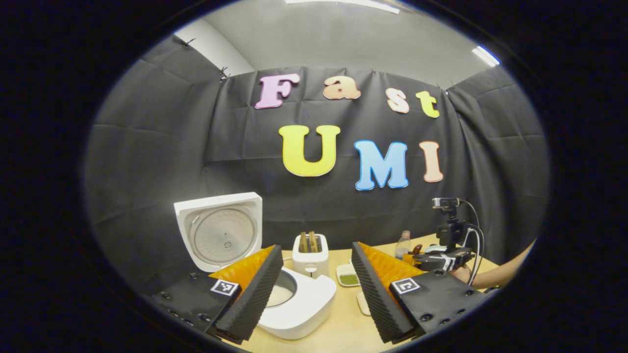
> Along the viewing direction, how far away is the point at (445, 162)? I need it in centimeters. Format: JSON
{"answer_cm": 88.1}
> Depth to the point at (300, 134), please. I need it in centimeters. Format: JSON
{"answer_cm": 89.5}
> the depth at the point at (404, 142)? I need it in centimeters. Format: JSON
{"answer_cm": 89.4}
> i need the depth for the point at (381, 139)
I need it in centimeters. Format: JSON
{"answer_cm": 90.1}
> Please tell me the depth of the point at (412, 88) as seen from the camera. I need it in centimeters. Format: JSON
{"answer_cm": 87.6}
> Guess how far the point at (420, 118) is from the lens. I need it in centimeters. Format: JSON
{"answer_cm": 88.2}
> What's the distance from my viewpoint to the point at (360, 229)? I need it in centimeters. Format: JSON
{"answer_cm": 91.5}
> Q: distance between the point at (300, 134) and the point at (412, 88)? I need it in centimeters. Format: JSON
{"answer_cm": 103.0}
